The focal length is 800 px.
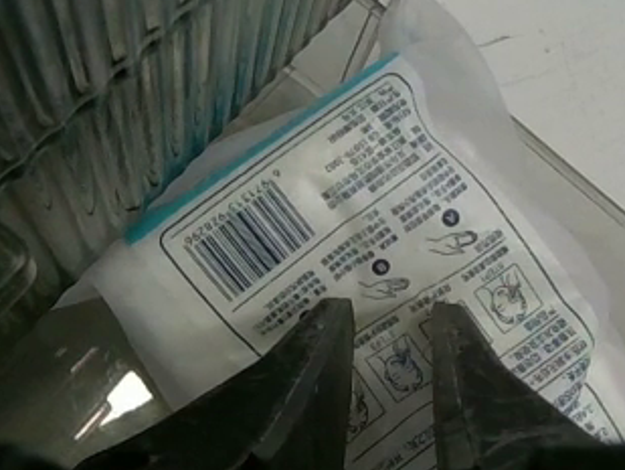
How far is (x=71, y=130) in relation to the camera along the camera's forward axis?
0.307 feet

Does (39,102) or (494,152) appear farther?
(494,152)

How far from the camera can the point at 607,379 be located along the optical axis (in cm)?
14.5

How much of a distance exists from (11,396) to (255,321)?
7.0 cm

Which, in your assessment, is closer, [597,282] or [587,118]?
[597,282]

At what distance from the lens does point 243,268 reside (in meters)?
0.14

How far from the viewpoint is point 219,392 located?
10.1 centimetres

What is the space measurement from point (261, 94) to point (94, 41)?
0.07 m

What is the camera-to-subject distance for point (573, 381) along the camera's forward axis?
0.14 meters

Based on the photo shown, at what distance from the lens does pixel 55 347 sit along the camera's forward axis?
0.18 meters

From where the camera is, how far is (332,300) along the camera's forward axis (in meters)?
0.14

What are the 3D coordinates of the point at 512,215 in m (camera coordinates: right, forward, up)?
(0.037, 0.143, 0.004)

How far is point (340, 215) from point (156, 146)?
0.115ft

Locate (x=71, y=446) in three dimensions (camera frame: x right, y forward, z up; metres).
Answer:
(-0.051, 0.178, -0.045)

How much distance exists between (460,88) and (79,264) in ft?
0.25

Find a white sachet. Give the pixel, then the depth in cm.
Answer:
(373, 203), 14.1 cm

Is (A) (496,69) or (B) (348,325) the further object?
(A) (496,69)

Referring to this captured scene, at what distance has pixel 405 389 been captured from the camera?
5.51 inches
